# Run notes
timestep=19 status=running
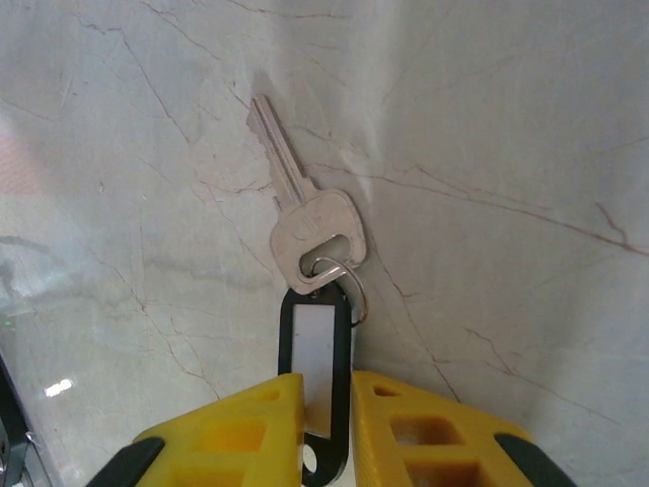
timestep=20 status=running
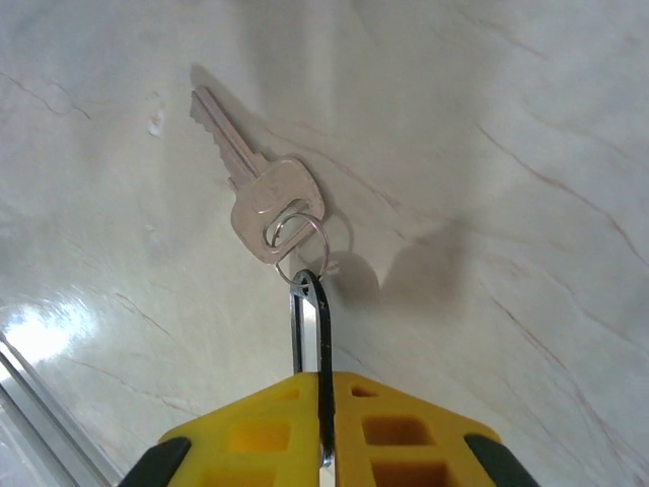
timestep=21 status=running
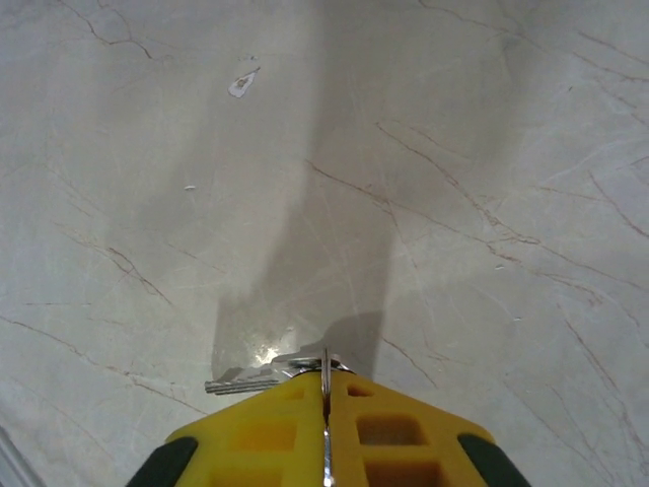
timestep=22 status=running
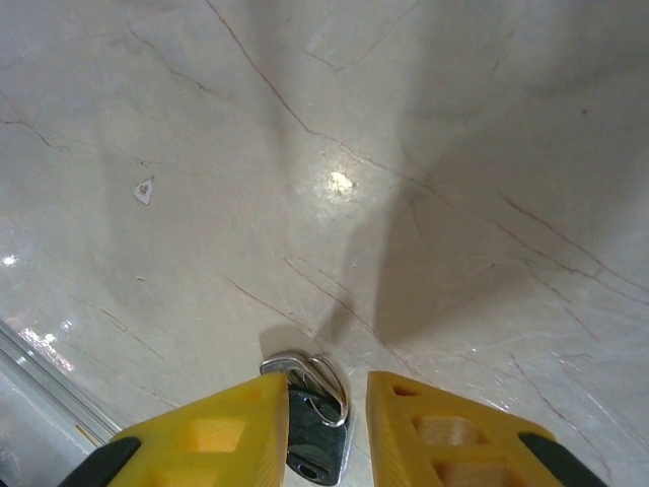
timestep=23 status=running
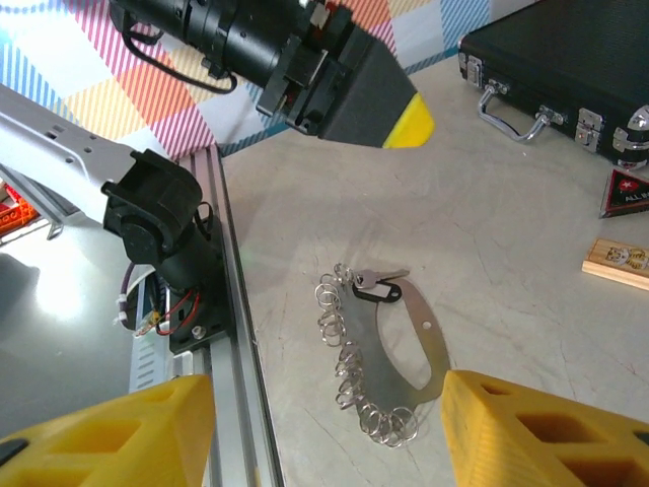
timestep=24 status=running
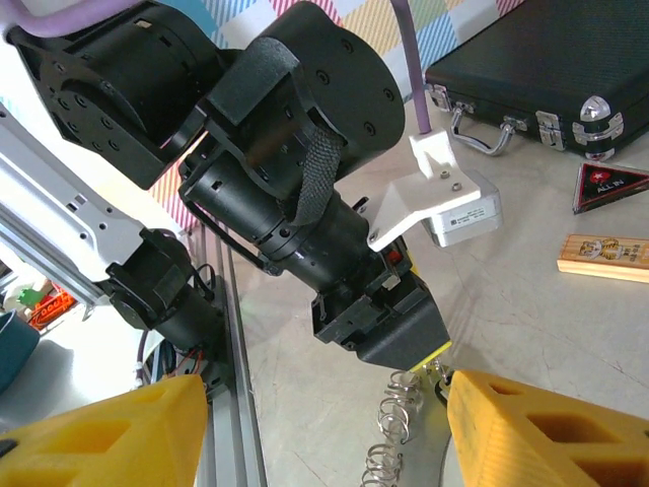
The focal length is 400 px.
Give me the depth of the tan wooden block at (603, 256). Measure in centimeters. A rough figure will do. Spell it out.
Twenty-nine centimetres
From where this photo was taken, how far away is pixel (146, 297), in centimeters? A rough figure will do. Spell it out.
Forty centimetres
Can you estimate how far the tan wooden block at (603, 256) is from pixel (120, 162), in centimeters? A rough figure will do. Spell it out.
Thirty-two centimetres
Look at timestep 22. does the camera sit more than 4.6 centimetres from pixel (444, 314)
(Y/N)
Y
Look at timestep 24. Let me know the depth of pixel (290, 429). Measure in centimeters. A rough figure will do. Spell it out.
Thirty-three centimetres
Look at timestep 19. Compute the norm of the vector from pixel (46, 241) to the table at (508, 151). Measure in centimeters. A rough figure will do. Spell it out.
Twenty-two centimetres
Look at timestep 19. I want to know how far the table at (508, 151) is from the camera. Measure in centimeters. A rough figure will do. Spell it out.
Seven centimetres
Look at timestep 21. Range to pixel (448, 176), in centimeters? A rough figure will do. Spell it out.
Ten centimetres
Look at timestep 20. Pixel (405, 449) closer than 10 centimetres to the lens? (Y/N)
Y
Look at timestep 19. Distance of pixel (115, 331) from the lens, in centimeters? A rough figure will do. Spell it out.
Seventeen centimetres
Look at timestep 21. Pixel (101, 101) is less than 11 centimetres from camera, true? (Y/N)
N
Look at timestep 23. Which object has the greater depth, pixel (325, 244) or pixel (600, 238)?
Pixel (325, 244)
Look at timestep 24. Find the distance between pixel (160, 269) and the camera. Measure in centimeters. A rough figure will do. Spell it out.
Forty-one centimetres
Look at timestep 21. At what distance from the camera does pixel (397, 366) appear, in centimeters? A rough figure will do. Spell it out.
Ten centimetres
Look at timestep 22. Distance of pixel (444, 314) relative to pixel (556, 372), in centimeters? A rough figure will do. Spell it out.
Two centimetres
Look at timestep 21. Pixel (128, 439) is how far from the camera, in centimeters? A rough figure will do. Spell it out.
Thirteen centimetres
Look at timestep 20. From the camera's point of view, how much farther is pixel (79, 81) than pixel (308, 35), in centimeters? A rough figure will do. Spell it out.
Five centimetres
